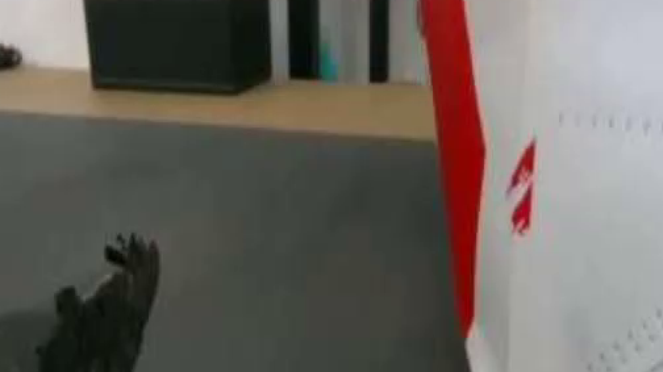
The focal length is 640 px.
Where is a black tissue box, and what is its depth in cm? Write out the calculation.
Pixel: (157, 36)
Opposite edges: (88, 38), (270, 38)
Apparent size = 270 − 88 = 182 px
Real size ≈ 22.9 cm
Distance from the camera = focal length × real size / apparent size = 640 × 22.9 / 182 = 80.5 cm
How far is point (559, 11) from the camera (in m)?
0.206
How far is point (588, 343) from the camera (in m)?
0.230
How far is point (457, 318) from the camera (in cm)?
35.5
